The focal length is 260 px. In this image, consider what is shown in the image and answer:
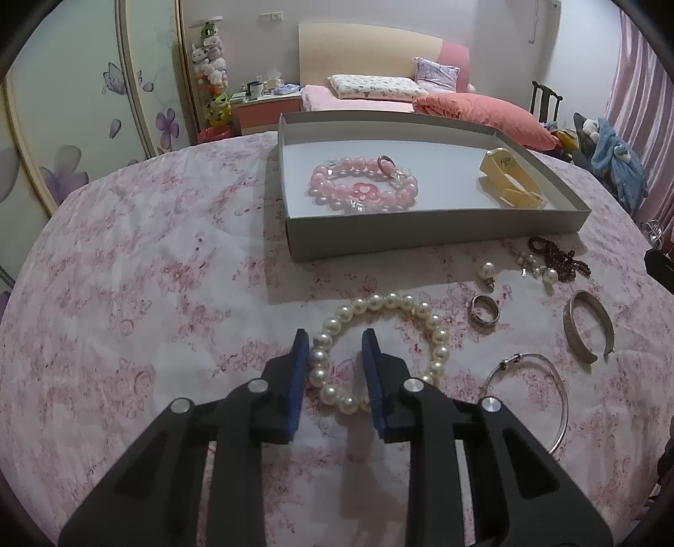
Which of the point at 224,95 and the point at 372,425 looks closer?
the point at 372,425

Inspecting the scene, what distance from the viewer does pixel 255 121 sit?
1.528m

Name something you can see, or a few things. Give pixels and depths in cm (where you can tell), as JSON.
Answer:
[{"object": "ring", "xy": [484, 313]}, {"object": "pink bead bracelet", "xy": [361, 185]}, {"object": "silver cuff", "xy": [587, 328]}, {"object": "yellow watch", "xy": [509, 180], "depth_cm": 20.2}, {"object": "white pearl bracelet", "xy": [378, 301]}, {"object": "thin wire bangle", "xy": [543, 396]}]

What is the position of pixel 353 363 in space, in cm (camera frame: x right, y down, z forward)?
(0.8, 4.4, 12.3)

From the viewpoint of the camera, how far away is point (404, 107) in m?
1.341

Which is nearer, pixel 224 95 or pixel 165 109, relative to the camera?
pixel 165 109

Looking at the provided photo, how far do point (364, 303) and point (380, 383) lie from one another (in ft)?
0.214

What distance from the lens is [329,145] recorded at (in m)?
0.271

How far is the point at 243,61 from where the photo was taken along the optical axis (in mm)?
1372

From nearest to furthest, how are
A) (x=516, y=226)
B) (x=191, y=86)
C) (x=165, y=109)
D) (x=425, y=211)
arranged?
(x=425, y=211), (x=516, y=226), (x=165, y=109), (x=191, y=86)

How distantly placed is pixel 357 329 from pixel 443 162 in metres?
0.232

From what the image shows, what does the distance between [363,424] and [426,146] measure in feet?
1.020

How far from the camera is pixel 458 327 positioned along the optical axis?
13.6cm

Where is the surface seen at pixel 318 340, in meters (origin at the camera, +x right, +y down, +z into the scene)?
(-0.009, 0.033, 0.128)

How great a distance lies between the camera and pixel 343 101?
134.2cm

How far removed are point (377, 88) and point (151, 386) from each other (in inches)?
72.32

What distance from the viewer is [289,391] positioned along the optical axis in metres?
0.076

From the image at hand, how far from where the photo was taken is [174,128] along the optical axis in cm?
128.8
